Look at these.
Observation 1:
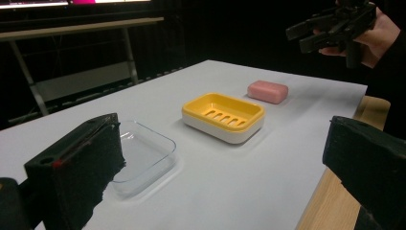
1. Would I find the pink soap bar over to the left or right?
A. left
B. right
B.
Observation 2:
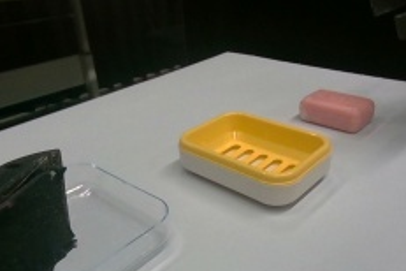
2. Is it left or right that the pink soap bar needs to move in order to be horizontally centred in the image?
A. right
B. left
B.
